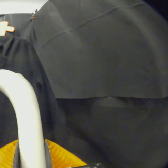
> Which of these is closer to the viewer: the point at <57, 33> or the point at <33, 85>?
The point at <33, 85>.
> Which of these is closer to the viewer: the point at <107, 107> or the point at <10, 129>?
The point at <10, 129>.
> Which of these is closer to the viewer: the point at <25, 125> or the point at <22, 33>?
The point at <25, 125>.
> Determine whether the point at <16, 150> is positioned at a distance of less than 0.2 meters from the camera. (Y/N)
Y.
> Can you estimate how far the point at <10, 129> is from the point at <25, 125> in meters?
Approx. 0.140 meters.
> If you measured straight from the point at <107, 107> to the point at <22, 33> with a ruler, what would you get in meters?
Approx. 0.809 meters.
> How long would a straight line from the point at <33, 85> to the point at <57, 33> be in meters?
Approx. 0.451 meters.
